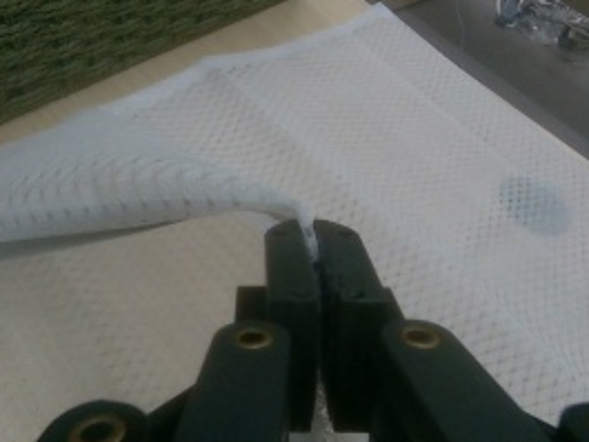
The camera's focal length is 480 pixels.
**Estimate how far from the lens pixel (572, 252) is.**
299 millimeters

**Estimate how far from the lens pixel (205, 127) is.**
292 millimeters

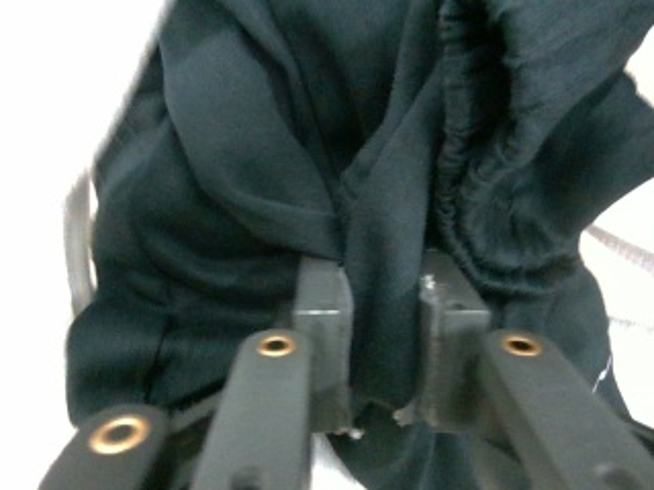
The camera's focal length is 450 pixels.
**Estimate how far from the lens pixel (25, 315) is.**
141 millimeters

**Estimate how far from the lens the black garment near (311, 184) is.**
99 millimeters

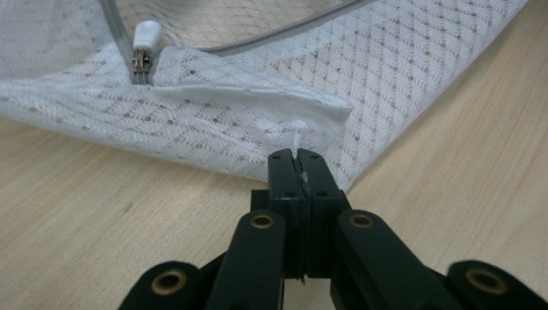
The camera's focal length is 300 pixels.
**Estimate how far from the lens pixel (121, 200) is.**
114 millimeters

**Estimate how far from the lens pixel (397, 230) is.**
117 millimeters

